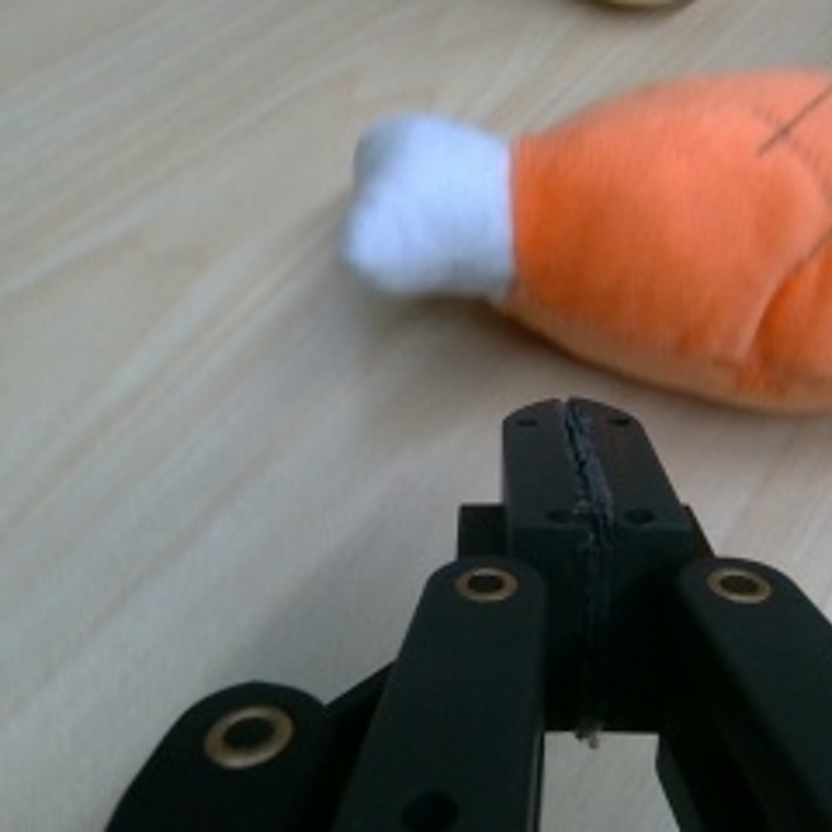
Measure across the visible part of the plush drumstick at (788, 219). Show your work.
Real size ≈ 6.8 cm
Edge pixels: (788, 71), (788, 410)
Apparent size = 410 − 71 = 339 px
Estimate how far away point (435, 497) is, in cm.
15.7
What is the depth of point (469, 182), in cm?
14.2
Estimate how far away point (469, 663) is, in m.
0.061
